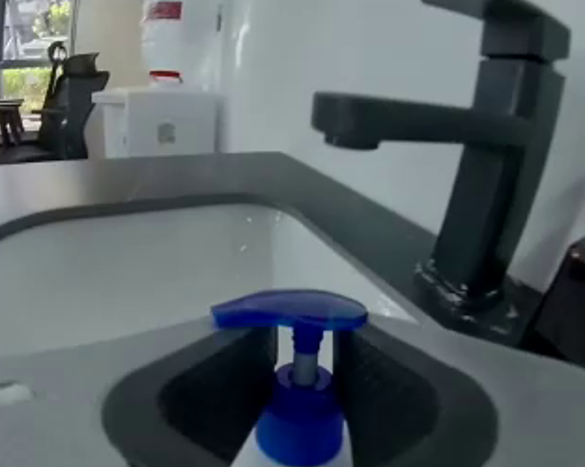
Input: Of the two, pixel x=354, y=206 and pixel x=215, y=137, which is closest to the camera?
Output: pixel x=354, y=206
Input: Estimate the distance that separates pixel x=215, y=137 and pixel x=412, y=111.
Output: about 0.893 m
Input: How far back from the lens is pixel x=333, y=36?
Output: about 0.332 m
Input: I need to know if pixel x=114, y=36 is closer than 5 m to the camera. Yes or no?
Output: yes
Input: What's the range from the camera to pixel x=412, y=111?
Output: about 0.090 m
